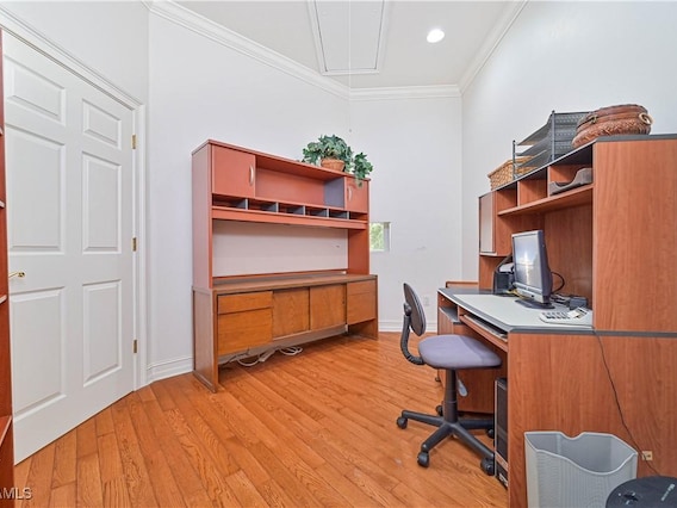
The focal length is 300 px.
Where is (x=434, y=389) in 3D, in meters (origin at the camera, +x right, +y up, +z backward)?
(0.74, -1.05, -2.37)

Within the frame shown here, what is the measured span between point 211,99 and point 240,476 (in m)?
2.98

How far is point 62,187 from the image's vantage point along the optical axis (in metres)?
1.79

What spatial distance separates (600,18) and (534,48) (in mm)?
682

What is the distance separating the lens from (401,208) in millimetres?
4009

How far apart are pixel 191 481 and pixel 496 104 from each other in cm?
377

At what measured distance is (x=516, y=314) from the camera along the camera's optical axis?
5.01 feet

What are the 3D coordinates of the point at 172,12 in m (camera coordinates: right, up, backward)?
(-1.42, 2.05, -2.53)

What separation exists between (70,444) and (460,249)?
13.1ft

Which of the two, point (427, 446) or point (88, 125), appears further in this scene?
point (88, 125)

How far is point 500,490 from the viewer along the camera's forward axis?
138cm

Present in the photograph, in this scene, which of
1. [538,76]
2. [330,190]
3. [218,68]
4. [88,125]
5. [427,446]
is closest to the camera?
[427,446]

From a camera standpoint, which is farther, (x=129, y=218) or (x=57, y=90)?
(x=129, y=218)

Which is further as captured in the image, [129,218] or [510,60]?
[510,60]

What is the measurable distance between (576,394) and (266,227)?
2710 mm

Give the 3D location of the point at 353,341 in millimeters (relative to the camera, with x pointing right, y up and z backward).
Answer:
(170, -1043, -3599)

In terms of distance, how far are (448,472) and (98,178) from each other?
275 cm

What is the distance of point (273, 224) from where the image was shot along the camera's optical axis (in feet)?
10.5

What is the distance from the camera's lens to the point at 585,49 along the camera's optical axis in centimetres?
190

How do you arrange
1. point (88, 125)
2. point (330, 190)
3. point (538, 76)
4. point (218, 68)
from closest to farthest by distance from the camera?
point (88, 125) → point (538, 76) → point (218, 68) → point (330, 190)

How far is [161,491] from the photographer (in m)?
1.35

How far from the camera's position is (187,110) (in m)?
2.68

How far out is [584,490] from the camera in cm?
104
